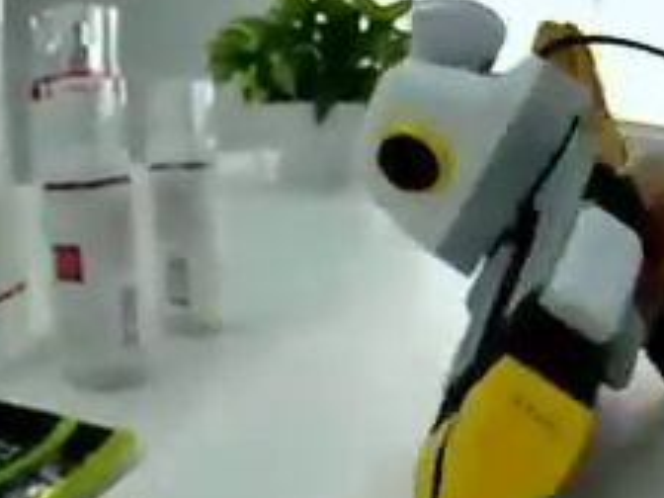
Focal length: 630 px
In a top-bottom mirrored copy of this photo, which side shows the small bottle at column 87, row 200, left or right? left
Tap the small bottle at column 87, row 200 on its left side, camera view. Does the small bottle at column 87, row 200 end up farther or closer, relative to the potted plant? closer
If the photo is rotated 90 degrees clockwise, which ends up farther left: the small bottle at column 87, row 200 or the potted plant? the small bottle
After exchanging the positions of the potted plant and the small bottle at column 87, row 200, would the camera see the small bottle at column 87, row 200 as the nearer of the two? no
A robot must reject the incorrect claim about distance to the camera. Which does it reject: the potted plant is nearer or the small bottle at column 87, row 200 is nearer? the potted plant is nearer
